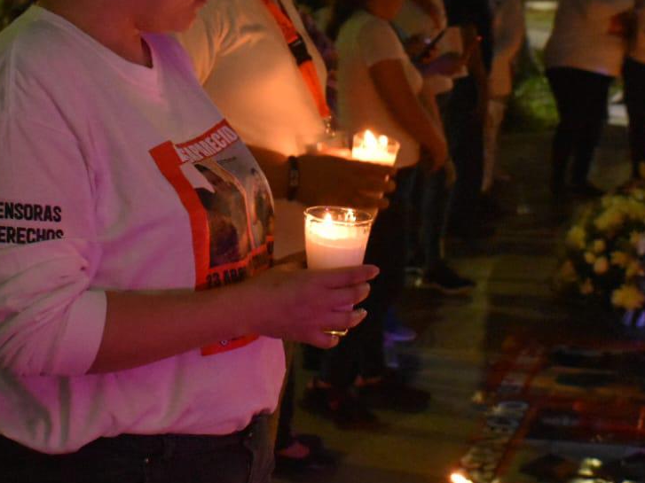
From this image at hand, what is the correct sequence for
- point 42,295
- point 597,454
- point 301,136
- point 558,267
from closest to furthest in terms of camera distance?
point 42,295 → point 301,136 → point 597,454 → point 558,267

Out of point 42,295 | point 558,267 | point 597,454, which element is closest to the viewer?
point 42,295

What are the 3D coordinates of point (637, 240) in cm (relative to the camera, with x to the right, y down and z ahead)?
(160, 0, 723)

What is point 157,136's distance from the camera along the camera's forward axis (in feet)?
6.56

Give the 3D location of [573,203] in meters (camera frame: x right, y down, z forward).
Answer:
(1.89, -0.29, 10.72)

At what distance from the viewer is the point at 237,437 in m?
2.17

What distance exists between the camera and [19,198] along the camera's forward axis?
186cm

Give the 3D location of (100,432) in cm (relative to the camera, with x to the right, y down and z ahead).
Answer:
(-31, 26, 202)

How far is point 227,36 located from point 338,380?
2852 millimetres

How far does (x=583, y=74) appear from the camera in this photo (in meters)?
10.7

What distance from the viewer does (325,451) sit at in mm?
5544

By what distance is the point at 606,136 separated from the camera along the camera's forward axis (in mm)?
14202

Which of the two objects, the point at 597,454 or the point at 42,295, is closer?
the point at 42,295

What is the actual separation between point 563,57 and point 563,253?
11.2 ft

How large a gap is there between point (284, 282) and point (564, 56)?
905 centimetres

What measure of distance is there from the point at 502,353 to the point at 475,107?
2373 mm

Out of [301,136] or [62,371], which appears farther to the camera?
[301,136]

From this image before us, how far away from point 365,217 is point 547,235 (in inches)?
290

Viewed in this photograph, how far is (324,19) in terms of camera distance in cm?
637

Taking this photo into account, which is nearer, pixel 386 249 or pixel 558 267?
pixel 386 249

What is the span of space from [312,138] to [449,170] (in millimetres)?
4133

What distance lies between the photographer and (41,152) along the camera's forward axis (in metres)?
1.87

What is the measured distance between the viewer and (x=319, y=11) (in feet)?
22.7
